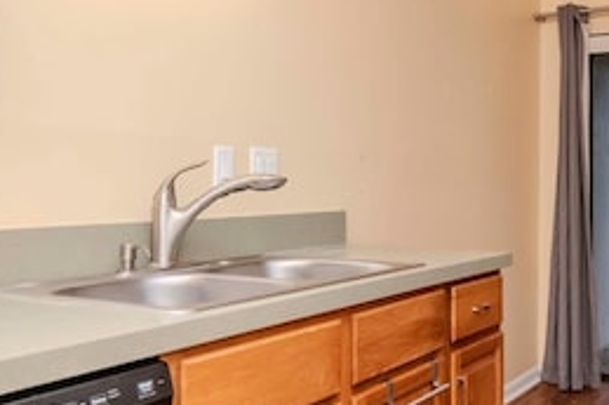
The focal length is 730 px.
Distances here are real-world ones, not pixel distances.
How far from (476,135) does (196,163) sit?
1797 mm

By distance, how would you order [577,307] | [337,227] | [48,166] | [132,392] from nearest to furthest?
[132,392]
[48,166]
[337,227]
[577,307]

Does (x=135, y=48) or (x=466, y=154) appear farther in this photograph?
(x=466, y=154)

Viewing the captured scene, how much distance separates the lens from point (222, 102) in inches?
85.3

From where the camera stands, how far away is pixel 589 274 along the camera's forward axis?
3.87 meters

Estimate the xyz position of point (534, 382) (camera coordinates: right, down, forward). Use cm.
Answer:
(130, 101, 400)

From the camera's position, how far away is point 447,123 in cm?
325

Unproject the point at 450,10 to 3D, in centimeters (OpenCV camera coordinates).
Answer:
(67, -88, 327)

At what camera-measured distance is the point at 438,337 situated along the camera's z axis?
75.5 inches

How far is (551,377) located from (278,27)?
106 inches

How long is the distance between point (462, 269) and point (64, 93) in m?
1.09

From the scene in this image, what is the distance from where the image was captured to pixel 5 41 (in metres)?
1.69

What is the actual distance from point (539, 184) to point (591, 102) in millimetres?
563

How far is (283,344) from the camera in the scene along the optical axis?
144cm

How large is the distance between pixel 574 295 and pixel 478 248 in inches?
30.9

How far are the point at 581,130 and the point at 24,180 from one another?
3.04 m

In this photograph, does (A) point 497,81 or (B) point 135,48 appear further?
(A) point 497,81

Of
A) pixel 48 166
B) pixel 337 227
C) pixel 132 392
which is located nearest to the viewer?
pixel 132 392

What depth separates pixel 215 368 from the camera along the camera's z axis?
131cm

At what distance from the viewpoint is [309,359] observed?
1501 mm

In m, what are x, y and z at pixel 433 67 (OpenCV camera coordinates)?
(0.57, -0.59, 3.14)

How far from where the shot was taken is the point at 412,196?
2.99m

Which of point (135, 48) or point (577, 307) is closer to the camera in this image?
point (135, 48)
